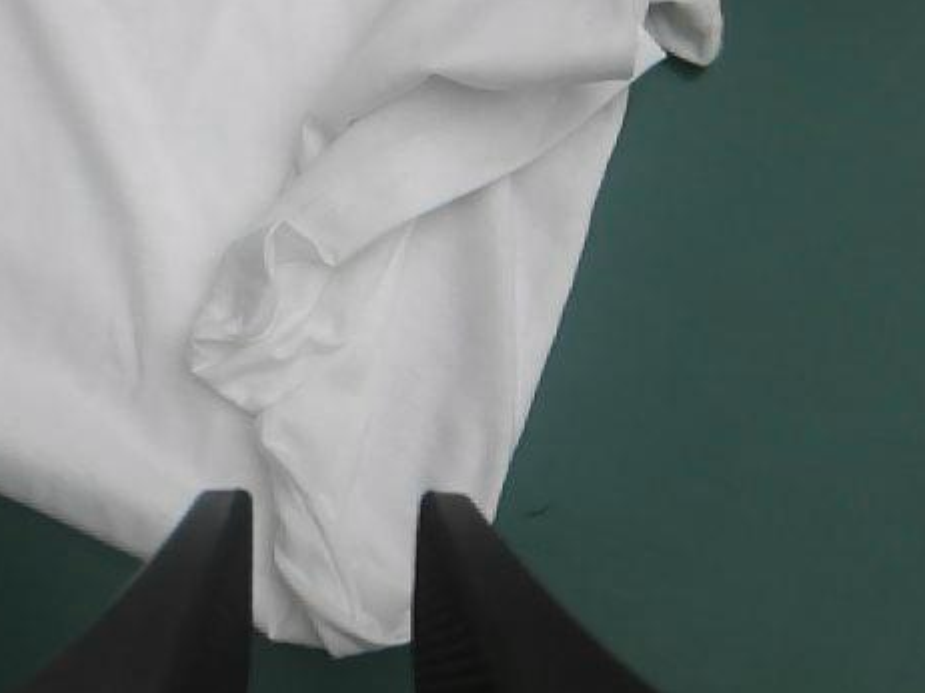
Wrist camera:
Is the fabric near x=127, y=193 less than 40 centimeters away from the gripper tips or not?
yep

